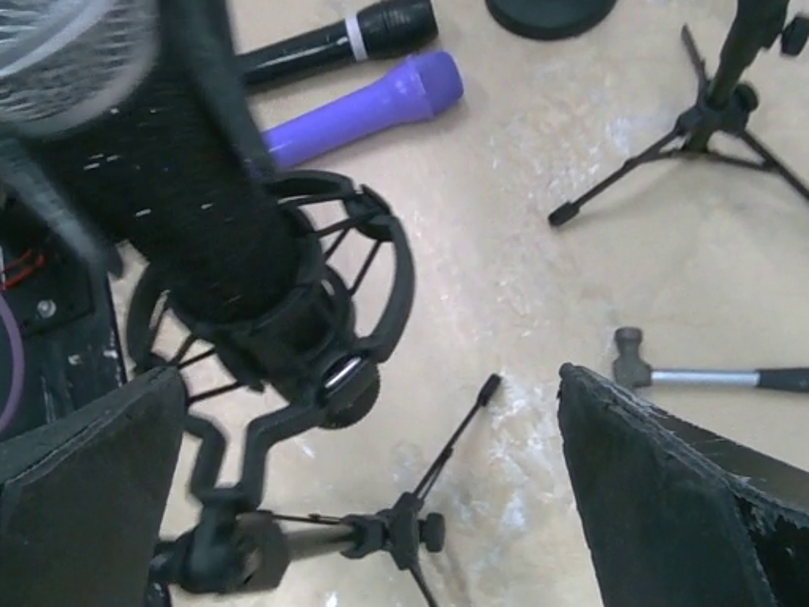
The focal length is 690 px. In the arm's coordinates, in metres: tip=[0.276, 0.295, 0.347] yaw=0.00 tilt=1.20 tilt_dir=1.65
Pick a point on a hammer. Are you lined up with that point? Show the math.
Hammer: at (755, 379)
Going straight down, the gripper lands at: (470, 483)
Error right in the image ≈ 0.183 m
Error up in the image ≈ 0.058 m
Image right, in the arm's axes = (cos(yaw), sin(yaw)) = (cos(0.00), sin(0.00)) = (1.000, 0.000)
Image up, in the arm's axes = (-sin(yaw), cos(yaw)) = (0.000, 1.000)
Move = error right × image right + error up × image up = 0.183 × (1.000, 0.000) + 0.058 × (0.000, 1.000) = (0.183, 0.058) m
New position = tip + move = (0.276, 0.295) + (0.183, 0.058) = (0.459, 0.353) m
Distance to move = √(0.183² + 0.058²) = 0.192 m
Lined up (within 0.02 m)? 0.192 ≥ 0.02, so no
